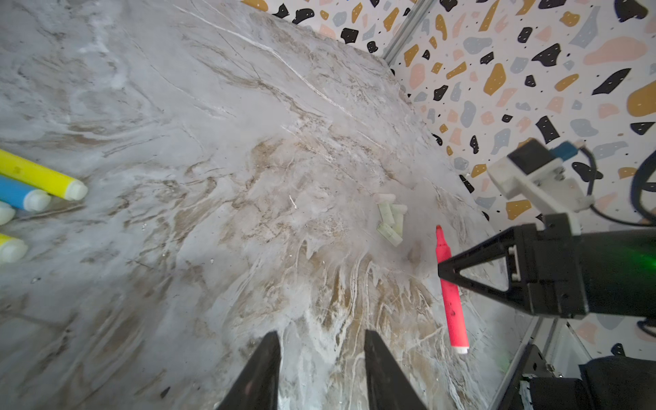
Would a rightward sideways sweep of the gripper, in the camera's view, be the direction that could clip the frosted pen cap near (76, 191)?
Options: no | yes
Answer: no
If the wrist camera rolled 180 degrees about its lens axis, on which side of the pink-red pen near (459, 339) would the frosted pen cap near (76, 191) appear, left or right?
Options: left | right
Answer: right
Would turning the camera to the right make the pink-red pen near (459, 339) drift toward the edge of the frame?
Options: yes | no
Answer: no
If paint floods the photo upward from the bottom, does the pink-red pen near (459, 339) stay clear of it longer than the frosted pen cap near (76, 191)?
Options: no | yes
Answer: no
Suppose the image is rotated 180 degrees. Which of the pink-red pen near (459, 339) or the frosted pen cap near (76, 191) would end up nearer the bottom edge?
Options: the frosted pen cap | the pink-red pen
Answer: the frosted pen cap
